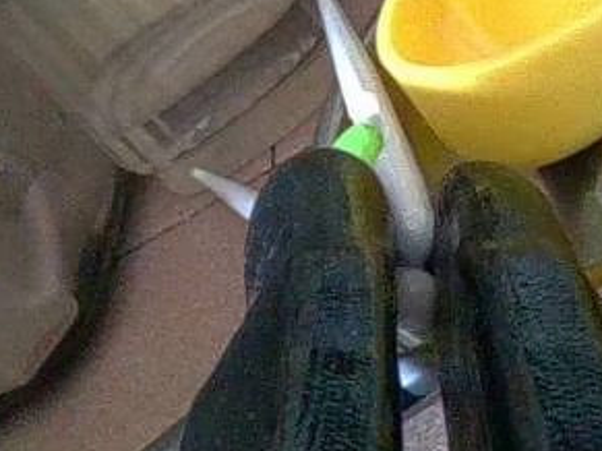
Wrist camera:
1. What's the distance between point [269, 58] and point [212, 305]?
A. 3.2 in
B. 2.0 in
A
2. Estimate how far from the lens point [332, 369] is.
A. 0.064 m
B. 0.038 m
A
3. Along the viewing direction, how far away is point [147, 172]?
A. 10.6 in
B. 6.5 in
A
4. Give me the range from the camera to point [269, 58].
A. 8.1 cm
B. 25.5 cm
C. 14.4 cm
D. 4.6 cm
B
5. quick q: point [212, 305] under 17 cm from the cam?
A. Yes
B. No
B
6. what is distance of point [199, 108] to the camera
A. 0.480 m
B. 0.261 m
B
